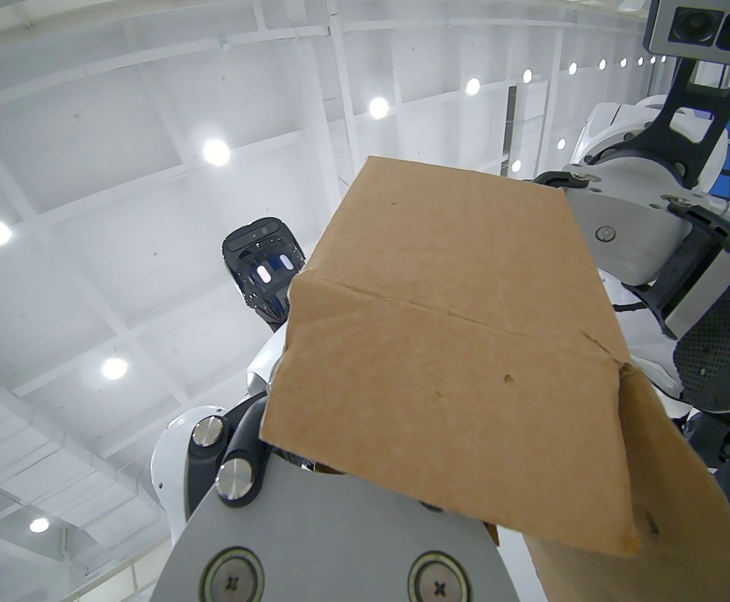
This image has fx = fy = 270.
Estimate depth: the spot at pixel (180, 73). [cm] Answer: 249.0 cm
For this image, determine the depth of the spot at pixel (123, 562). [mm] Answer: 4371 mm
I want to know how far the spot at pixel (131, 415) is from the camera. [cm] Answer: 400.7 cm
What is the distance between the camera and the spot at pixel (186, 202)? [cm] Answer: 301.8 cm
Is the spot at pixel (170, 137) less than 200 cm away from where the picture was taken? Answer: Nope
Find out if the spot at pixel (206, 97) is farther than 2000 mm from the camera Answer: Yep
